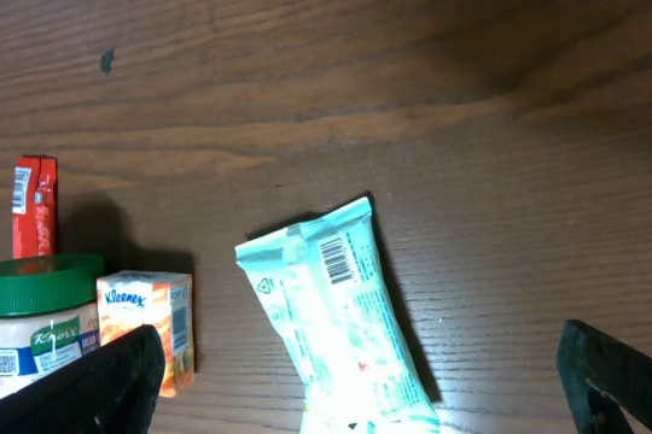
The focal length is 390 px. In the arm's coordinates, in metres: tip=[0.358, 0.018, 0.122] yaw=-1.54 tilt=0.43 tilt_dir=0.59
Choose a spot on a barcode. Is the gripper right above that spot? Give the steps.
Barcode: pixel (331, 247)
Where the gripper would land: (409, 262)
Error right in the picture ≈ -0.041 m
Error up in the picture ≈ 0.009 m
Picture right, in the arm's axes = (cos(yaw), sin(yaw)) = (cos(-1.54), sin(-1.54)) = (0.031, -1.000)
Picture up, in the arm's axes = (-sin(yaw), cos(yaw)) = (1.000, 0.031)
Move = error right × picture right + error up × picture up = -0.041 × (0.031, -1.000) + 0.009 × (1.000, 0.031) = (0.008, 0.041) m
Target = tip + move = (0.358, 0.018) + (0.008, 0.041) = (0.366, 0.059) m
Distance to move = √(0.008² + 0.041²) = 0.042 m
Lined up (within 0.02 m)? 0.042 ≥ 0.02, so no
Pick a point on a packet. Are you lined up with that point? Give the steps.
Packet: pixel (310, 265)
Where the gripper would land: (409, 262)
Error right in the picture ≈ -0.051 m
Error up in the picture ≈ 0.000 m
Picture right, in the arm's axes = (cos(yaw), sin(yaw)) = (cos(-1.54), sin(-1.54)) = (0.031, -1.000)
Picture up, in the arm's axes = (-sin(yaw), cos(yaw)) = (1.000, 0.031)
Move = error right × picture right + error up × picture up = -0.051 × (0.031, -1.000) + 0.000 × (1.000, 0.031) = (-0.002, 0.051) m
Target = tip + move = (0.358, 0.018) + (-0.002, 0.051) = (0.356, 0.069) m
Distance to move = √((-0.002)² + 0.051²) = 0.051 m
Lined up (within 0.02 m)? 0.051 ≥ 0.02, so no
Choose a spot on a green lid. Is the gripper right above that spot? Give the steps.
Green lid: pixel (28, 287)
Where the gripper would land: (409, 262)
Error right in the picture ≈ -0.211 m
Error up in the picture ≈ -0.016 m
Picture right, in the arm's axes = (cos(yaw), sin(yaw)) = (cos(-1.54), sin(-1.54)) = (0.031, -1.000)
Picture up, in the arm's axes = (-sin(yaw), cos(yaw)) = (1.000, 0.031)
Move = error right × picture right + error up × picture up = -0.211 × (0.031, -1.000) + (-0.016) × (1.000, 0.031) = (-0.023, 0.211) m
Target = tip + move = (0.358, 0.018) + (-0.023, 0.211) = (0.335, 0.229) m
Distance to move = √((-0.023)² + 0.211²) = 0.212 m
Lined up (within 0.02 m)? 0.212 ≥ 0.02, so no
